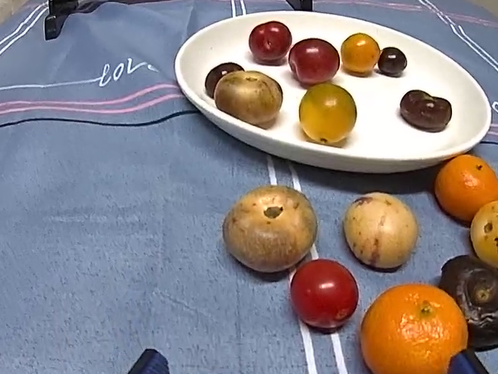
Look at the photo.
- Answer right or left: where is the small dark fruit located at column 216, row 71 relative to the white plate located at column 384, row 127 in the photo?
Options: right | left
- left
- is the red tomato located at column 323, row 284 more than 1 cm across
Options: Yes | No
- Yes
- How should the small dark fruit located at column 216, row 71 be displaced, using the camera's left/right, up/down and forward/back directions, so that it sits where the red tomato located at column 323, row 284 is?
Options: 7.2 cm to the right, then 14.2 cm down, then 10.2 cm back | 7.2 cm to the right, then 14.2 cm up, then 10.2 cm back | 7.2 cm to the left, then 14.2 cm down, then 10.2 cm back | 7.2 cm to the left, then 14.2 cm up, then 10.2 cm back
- 7.2 cm to the right, then 14.2 cm down, then 10.2 cm back
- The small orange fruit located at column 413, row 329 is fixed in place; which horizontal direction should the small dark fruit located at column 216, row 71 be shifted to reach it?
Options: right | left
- right
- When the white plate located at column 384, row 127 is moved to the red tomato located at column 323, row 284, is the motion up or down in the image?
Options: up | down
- down
